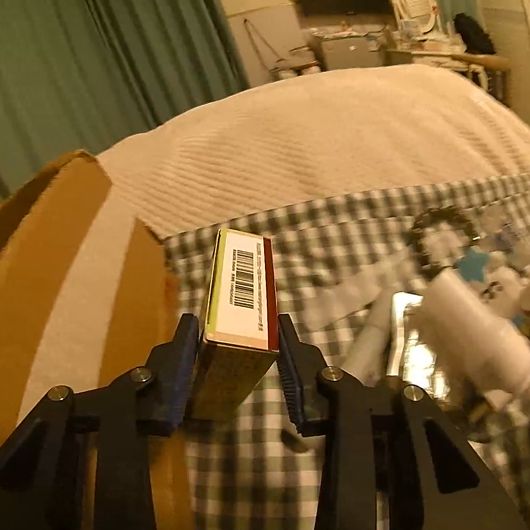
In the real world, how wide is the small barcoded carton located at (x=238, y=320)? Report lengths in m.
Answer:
My estimate is 0.030 m.
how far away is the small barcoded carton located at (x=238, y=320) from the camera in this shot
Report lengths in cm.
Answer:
Its depth is about 10.5 cm.
